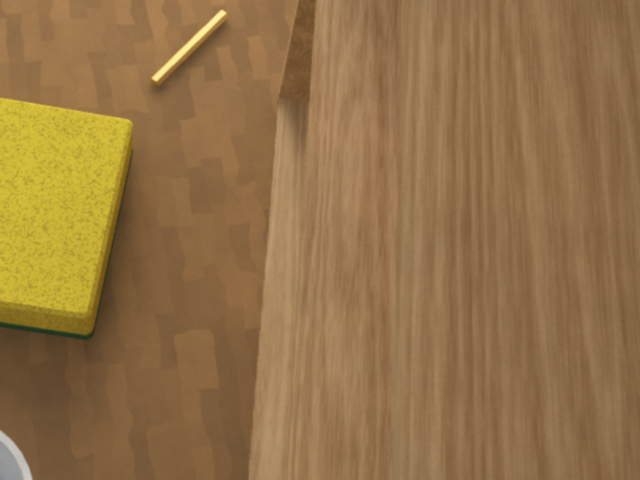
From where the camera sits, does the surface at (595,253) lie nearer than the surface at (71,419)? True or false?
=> true
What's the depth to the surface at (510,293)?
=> ~19.2 centimetres
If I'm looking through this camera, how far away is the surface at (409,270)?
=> ~19.1 centimetres
